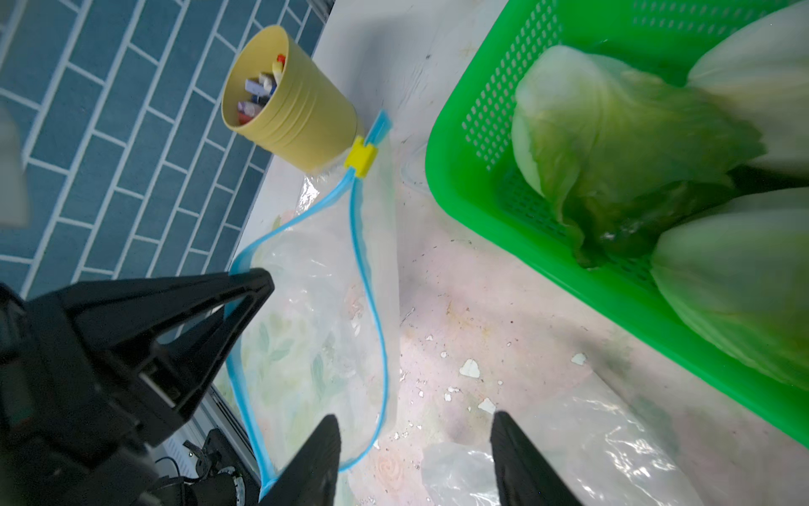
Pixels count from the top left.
1. To center the bagged cabbage @ (628, 152) on the gripper's axis, what sideways and vertical motion is required?
Shift 13.4 centimeters right and 6.6 centimeters up.
2. Compute the distance along the gripper's forward axis from the finger tips to the bagged cabbage @ (628, 152).
12.5 centimeters.
